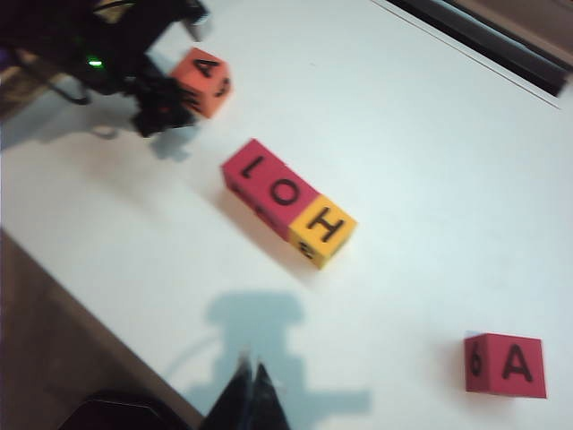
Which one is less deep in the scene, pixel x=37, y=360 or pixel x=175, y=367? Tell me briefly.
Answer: Pixel x=175, y=367.
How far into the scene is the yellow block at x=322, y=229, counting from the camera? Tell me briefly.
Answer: Depth: 0.388 metres.
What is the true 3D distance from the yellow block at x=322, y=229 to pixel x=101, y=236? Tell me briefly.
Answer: Approximately 0.245 metres.
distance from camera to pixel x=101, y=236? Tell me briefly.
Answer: Roughly 0.448 metres from the viewpoint.
